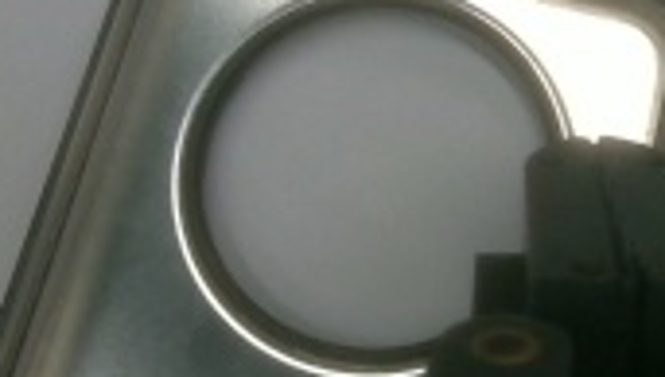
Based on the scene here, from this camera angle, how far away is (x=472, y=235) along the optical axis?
120mm

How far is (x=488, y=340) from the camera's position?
7.0 centimetres

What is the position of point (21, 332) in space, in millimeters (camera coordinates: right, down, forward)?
(-41, 19, 128)

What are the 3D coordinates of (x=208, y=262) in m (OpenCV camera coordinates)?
(-0.017, 0.010, 0.126)

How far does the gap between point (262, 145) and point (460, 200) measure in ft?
0.098

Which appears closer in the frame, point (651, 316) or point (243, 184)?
point (651, 316)

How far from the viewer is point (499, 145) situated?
12.2 cm

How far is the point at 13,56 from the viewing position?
0.449 ft

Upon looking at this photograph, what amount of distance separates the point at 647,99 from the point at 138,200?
7.5cm

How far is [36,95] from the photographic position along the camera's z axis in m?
0.135

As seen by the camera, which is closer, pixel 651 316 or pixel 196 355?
pixel 651 316

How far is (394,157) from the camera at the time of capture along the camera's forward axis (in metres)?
0.124

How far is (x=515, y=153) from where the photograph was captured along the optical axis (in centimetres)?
12.1

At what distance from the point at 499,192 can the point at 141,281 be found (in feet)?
0.169

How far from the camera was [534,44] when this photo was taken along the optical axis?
124mm

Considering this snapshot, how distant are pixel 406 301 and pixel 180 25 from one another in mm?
54

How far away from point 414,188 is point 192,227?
0.032m

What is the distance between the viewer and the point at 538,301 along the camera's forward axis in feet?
0.244

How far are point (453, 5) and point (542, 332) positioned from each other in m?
0.070

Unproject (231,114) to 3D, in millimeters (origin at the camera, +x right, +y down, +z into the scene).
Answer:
(-14, -11, 129)

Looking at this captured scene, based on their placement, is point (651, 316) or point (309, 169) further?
point (309, 169)
